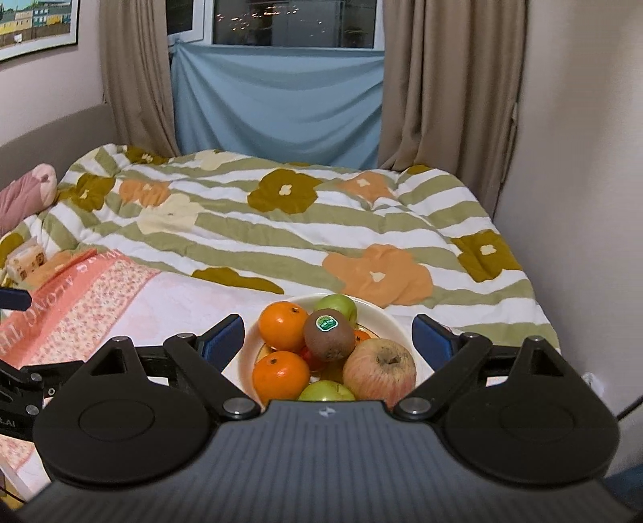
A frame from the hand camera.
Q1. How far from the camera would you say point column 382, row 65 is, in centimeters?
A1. The camera is 123.4 cm from point column 382, row 65.

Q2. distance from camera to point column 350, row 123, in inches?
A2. I'd estimate 56.2 in.

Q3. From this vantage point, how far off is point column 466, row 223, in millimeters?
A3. I'd estimate 947 mm.

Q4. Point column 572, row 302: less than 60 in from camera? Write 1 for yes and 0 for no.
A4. 1

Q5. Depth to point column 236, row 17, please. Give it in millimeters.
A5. Somewhere near 1188 mm.

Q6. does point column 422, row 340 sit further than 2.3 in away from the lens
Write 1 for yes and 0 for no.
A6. 1

